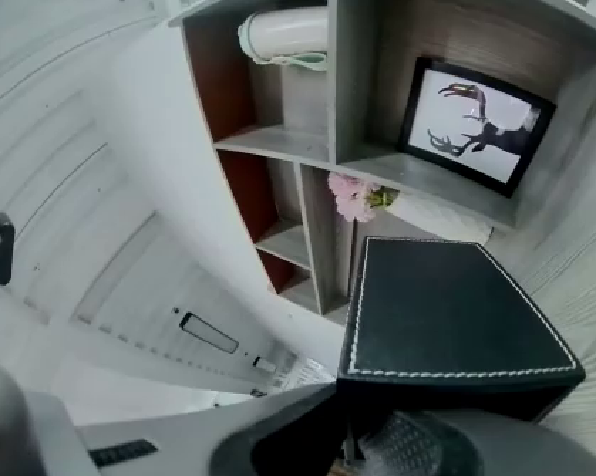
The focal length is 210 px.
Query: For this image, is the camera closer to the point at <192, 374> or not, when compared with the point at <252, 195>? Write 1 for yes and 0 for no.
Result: 0
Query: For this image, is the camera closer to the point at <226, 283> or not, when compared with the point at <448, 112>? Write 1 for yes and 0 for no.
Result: 0
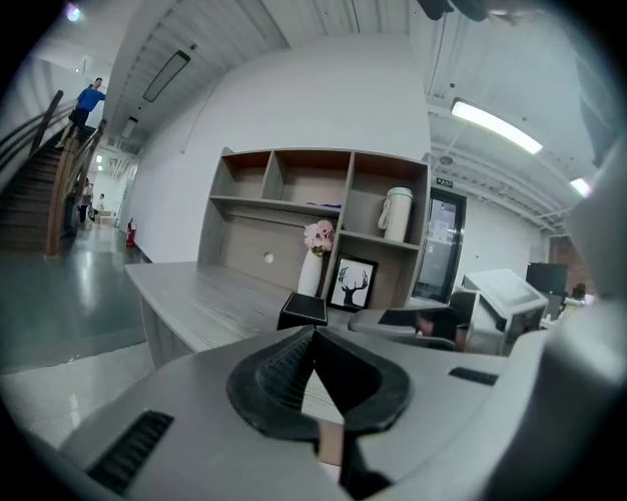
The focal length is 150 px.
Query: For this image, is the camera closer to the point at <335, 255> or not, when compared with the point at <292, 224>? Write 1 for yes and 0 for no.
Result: 1
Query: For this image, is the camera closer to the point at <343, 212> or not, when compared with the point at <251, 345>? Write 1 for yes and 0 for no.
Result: 0
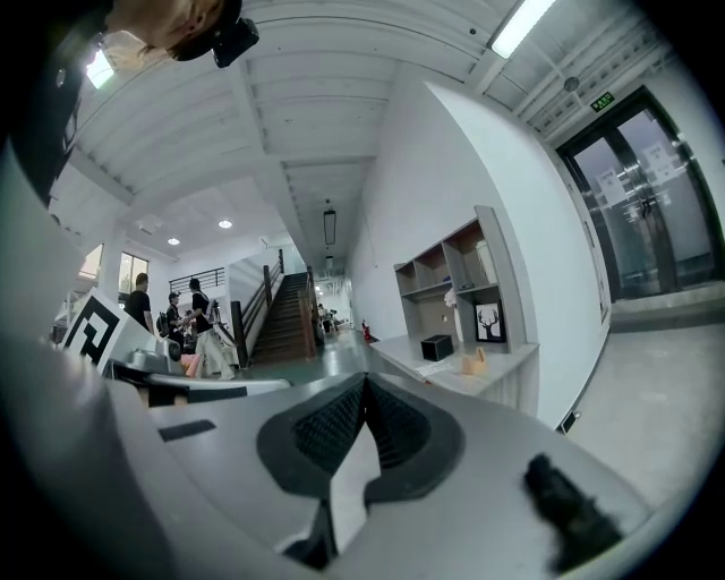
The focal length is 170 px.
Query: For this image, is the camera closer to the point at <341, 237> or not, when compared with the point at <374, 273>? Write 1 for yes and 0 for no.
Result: 0
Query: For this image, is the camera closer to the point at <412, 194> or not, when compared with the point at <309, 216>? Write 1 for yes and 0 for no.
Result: 1
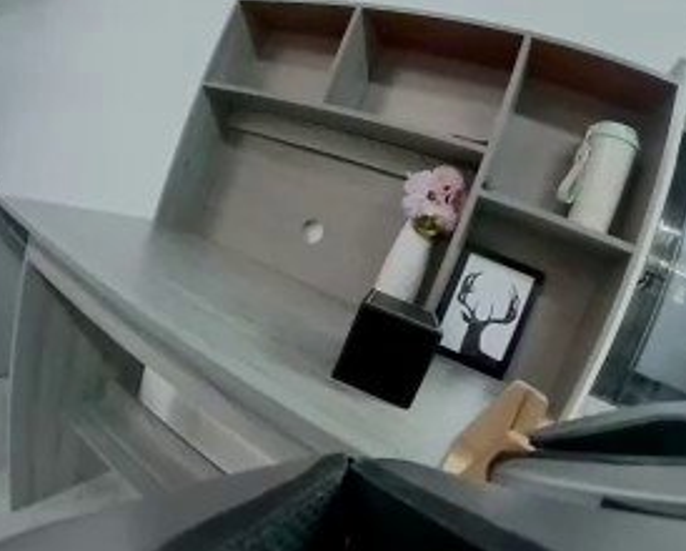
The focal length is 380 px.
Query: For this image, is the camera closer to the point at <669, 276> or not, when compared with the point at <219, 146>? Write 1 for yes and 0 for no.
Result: 0
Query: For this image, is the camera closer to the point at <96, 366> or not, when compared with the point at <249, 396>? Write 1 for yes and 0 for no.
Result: 0
